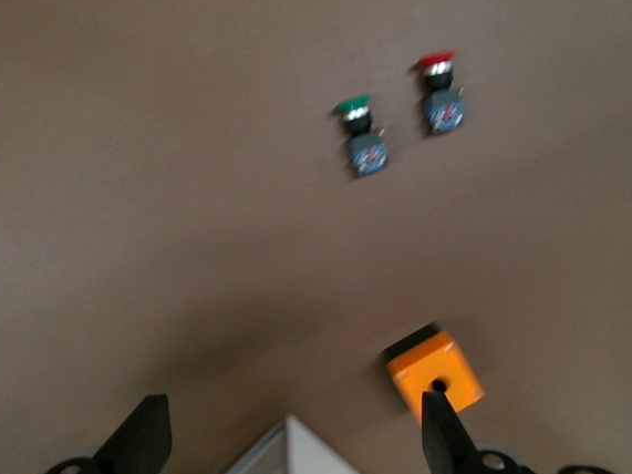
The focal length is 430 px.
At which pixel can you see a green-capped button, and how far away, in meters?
[362,132], 0.456 meters

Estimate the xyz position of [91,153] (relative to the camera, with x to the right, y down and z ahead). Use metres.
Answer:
(-0.240, -0.089, 0.462)

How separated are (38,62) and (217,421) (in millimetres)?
443

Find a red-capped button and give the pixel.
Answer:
[443, 86]

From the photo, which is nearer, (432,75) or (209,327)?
(432,75)

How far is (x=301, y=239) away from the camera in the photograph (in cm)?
49.0

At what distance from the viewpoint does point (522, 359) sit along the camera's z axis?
0.530 metres

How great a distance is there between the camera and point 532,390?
0.538 m

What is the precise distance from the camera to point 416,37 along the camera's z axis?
460 mm

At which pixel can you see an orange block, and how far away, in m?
[433, 383], 0.472 m

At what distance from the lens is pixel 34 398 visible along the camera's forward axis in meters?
0.503

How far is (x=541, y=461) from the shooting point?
0.557m

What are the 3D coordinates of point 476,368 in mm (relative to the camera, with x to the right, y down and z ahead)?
(201, 165, 528)

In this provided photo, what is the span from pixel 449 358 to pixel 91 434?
1.423 ft

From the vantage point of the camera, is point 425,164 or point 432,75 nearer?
point 432,75

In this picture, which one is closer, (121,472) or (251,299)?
(121,472)

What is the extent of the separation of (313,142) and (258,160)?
64mm

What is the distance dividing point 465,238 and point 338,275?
0.511ft

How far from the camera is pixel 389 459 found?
542mm

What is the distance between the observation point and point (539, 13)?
462mm
